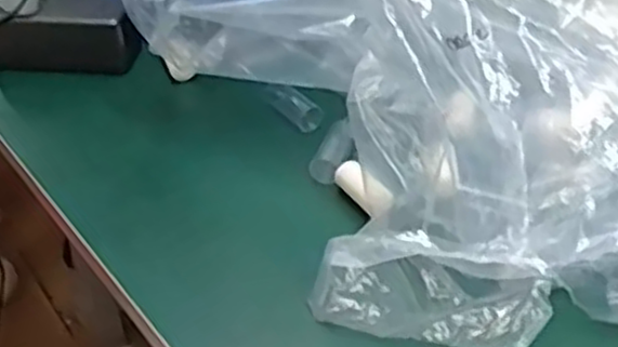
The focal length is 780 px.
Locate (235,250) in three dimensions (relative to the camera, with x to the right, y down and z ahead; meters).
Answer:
(-0.047, 0.048, 0.491)

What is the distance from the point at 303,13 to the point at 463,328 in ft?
0.842

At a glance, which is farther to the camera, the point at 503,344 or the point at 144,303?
the point at 144,303

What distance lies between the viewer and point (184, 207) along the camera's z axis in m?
0.514

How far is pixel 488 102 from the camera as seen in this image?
1.454ft

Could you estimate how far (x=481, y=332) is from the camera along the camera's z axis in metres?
0.409

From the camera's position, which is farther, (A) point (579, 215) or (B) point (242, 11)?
(B) point (242, 11)

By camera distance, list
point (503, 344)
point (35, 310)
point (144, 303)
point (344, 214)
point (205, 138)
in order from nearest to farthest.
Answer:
point (503, 344), point (144, 303), point (344, 214), point (205, 138), point (35, 310)

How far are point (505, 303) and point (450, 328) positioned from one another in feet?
0.106

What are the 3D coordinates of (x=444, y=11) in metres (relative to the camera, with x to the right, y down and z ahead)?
(0.080, -0.097, 0.470)

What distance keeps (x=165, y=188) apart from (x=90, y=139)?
0.281 ft

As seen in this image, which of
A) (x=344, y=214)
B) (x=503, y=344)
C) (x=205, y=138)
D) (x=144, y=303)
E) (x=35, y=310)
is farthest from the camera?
(x=35, y=310)

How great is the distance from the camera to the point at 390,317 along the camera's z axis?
439 millimetres

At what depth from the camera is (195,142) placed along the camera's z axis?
57.4cm

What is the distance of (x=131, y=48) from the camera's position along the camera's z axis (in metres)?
0.659

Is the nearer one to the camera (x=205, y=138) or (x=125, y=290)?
(x=125, y=290)

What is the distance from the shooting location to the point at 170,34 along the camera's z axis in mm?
579

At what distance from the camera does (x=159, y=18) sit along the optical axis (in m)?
0.543

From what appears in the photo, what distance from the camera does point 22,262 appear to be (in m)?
1.575

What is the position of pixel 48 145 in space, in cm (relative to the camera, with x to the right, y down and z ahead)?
(-19.6, -2.1, 57.4)

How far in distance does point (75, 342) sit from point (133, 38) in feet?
2.558

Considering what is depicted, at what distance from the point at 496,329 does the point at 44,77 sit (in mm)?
420

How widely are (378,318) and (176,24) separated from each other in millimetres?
272
